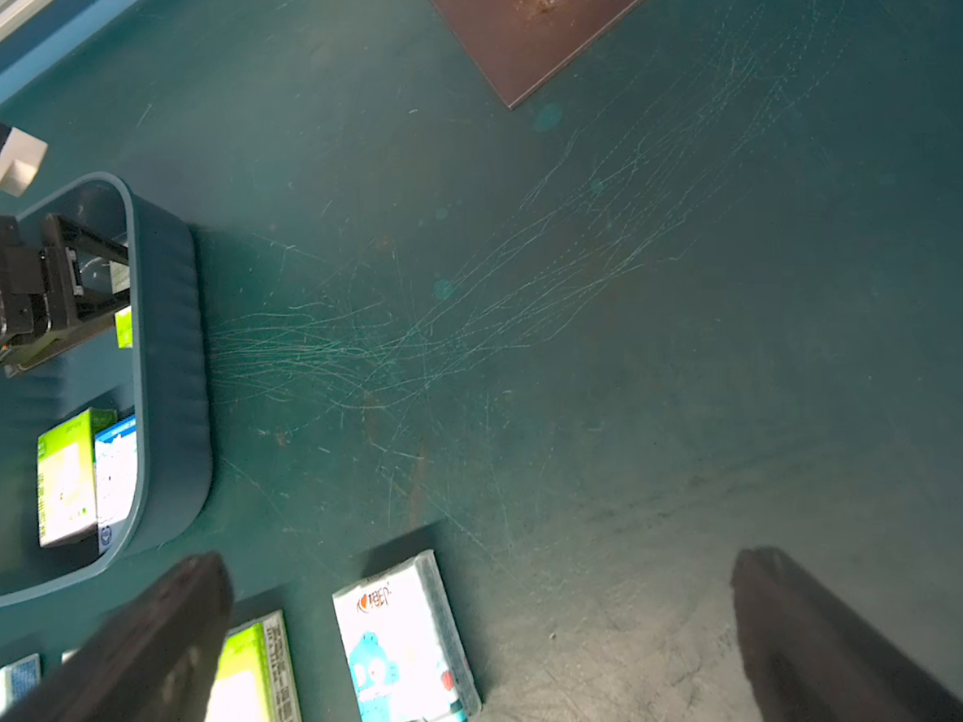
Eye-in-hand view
* **the base plate at [520, 32] forward separation from the fingertips along the gripper's axis:** 33.3 centimeters
* **fingertip move to the blue cartoon tissue pack at [412, 679] (L/R, U/D, F/B):** 2.8 centimeters left, 19.3 centimeters down and 9.7 centimeters forward
* **the base plate at [520, 32] lateral side relative to the gripper:** right
